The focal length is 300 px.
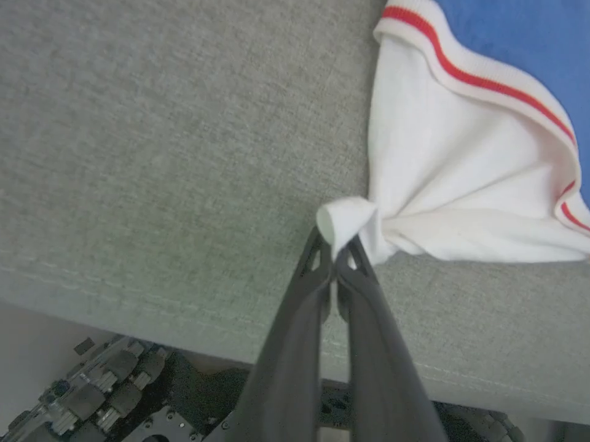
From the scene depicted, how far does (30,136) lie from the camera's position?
3.54 inches

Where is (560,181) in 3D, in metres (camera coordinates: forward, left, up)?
(0.123, -0.121, 0.018)

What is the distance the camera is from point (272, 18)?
97 mm

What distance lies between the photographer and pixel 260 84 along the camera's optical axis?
0.328 ft

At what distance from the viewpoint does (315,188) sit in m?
0.111

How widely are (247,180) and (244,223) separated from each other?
15 mm

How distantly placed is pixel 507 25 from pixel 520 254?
0.097m

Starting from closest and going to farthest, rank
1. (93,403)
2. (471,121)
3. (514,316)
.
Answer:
1. (471,121)
2. (514,316)
3. (93,403)

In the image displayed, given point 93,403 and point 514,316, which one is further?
point 93,403

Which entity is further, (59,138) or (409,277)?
(409,277)

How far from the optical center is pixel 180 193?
4.02 inches

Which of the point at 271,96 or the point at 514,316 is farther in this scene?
the point at 514,316

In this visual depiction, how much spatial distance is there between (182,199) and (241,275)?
1.38 inches

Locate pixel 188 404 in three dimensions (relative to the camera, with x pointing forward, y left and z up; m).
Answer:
(0.300, 0.102, -0.178)

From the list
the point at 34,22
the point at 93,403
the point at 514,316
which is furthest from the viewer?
the point at 93,403

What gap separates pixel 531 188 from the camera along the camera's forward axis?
0.122 m

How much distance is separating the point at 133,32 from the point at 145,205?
5.2cm

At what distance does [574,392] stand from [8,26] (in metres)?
0.334

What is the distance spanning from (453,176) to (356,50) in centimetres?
6.1

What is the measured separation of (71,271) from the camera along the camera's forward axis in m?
0.104

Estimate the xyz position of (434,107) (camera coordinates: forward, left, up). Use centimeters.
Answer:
(10.9, -5.4, 4.4)

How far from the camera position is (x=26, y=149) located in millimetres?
91

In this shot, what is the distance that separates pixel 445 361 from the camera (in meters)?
0.144
